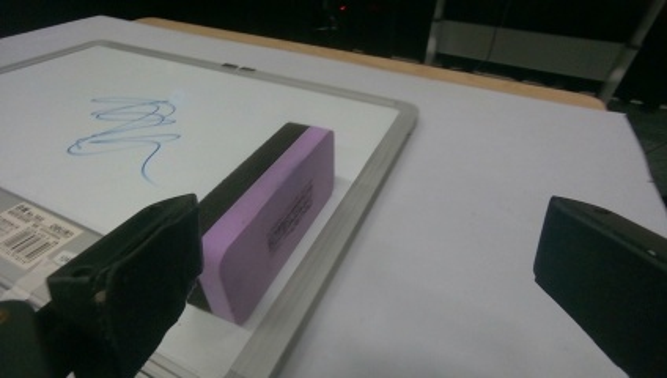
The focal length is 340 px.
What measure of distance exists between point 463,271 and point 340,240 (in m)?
0.072

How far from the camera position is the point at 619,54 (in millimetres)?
1344

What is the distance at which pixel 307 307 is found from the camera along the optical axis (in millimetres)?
167

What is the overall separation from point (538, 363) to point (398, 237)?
0.303 ft

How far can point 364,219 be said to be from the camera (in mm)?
222

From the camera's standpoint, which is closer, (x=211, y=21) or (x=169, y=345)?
(x=169, y=345)

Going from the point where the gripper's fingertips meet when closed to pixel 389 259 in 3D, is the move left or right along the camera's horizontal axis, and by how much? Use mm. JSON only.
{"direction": "right", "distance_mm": 24}

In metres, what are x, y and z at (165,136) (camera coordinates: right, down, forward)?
(-0.139, -0.044, 0.284)

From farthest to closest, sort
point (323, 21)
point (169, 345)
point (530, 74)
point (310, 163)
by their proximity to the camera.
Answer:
point (323, 21)
point (530, 74)
point (310, 163)
point (169, 345)

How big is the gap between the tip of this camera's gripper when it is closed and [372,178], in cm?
13.6

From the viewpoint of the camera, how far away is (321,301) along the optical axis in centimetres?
17.6

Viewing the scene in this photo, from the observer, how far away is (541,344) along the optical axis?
0.529ft

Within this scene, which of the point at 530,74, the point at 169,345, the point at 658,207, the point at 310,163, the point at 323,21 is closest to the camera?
the point at 169,345

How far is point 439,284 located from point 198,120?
243 mm

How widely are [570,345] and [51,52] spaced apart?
0.627 metres

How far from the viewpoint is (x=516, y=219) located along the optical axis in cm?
22.5

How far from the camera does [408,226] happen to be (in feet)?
0.717

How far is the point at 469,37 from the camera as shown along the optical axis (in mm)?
1579

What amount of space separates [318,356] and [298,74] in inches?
12.76

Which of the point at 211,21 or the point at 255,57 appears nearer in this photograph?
the point at 255,57

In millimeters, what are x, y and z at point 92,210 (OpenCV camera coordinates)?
(-154, 14, 217)

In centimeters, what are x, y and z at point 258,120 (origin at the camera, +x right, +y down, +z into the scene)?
(-6.7, -6.1, 30.7)

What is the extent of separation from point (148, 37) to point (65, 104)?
241 millimetres

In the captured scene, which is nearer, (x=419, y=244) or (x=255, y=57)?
(x=419, y=244)

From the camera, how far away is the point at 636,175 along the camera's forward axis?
0.266 m

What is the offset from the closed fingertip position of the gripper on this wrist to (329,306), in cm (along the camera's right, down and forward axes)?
(-1.1, 5.3, 6.1)

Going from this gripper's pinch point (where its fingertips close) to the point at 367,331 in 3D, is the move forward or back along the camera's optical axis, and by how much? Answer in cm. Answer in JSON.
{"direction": "forward", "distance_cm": 5.2}
